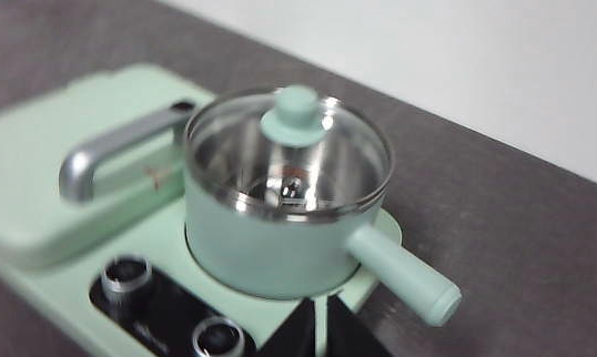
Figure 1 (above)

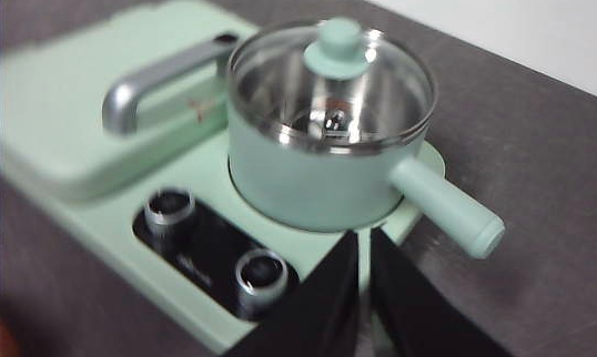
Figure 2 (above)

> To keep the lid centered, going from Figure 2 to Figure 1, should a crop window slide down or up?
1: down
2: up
1
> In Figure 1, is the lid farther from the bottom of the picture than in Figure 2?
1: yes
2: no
2
